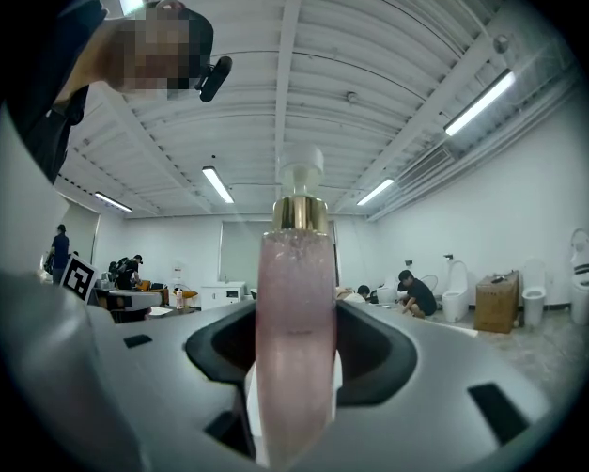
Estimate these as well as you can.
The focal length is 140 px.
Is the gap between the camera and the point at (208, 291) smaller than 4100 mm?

yes

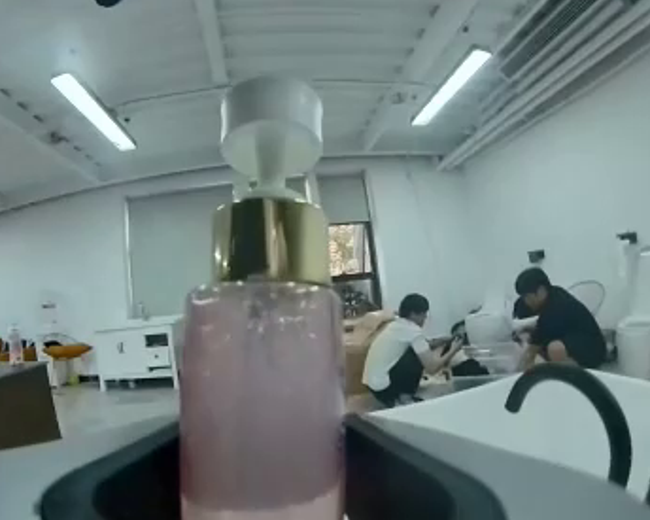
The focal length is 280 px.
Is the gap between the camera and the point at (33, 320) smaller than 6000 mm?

yes

